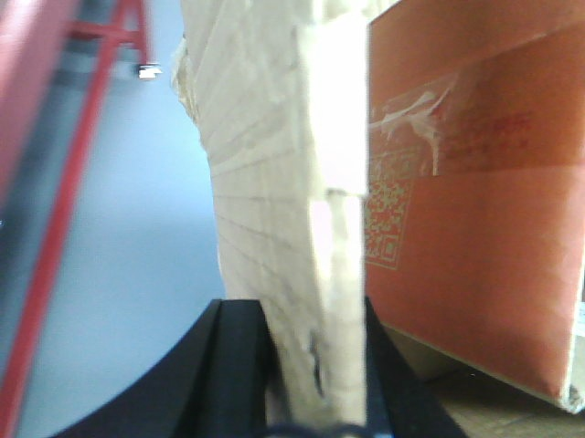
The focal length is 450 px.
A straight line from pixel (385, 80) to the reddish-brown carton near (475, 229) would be 11.9 cm long.
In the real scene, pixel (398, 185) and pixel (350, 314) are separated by 17.5 cm, point to point.
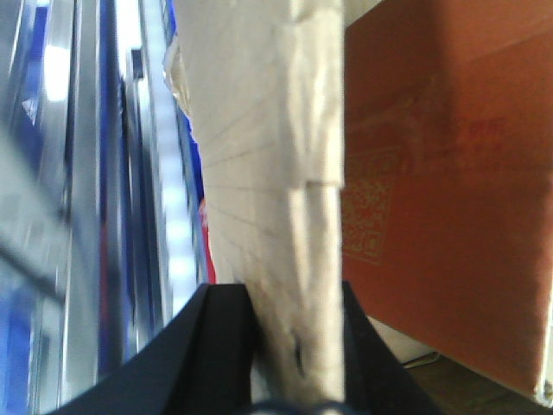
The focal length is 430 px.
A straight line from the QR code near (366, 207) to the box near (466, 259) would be 8.9 cm long.
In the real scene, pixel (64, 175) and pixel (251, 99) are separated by 33.0 cm, point to point.
